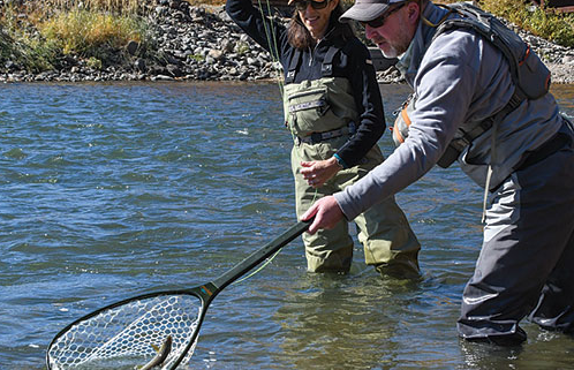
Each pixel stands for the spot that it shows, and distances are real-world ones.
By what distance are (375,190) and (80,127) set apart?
11816mm

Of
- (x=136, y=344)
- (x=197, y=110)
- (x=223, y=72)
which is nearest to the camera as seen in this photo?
(x=136, y=344)

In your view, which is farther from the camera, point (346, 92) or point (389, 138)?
point (389, 138)

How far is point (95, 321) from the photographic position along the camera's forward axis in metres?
4.56

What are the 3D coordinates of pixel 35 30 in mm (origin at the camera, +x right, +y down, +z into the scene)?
(-7502, -4599, 25282)

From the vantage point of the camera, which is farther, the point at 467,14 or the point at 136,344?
the point at 136,344

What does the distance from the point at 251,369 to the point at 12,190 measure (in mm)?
5905

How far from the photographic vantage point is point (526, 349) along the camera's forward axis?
443 cm

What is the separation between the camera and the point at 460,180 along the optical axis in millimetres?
10524

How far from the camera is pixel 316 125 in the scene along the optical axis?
5430 millimetres

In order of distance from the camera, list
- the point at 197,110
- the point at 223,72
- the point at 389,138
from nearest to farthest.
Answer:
the point at 389,138, the point at 197,110, the point at 223,72

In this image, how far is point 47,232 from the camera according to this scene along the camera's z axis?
756cm

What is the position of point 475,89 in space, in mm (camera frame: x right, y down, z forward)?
(783, -397, 3549)

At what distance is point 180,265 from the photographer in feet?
21.8

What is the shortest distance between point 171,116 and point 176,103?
8.24 feet

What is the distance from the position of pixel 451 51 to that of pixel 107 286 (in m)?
3.46

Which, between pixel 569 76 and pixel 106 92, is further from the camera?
pixel 569 76

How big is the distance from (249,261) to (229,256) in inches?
124

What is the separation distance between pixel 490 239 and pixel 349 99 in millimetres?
1739

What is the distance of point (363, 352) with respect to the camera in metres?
4.67

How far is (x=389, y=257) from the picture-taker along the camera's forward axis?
223 inches

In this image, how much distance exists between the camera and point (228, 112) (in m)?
17.4

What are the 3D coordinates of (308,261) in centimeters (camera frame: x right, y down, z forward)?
(15, 53, 603)
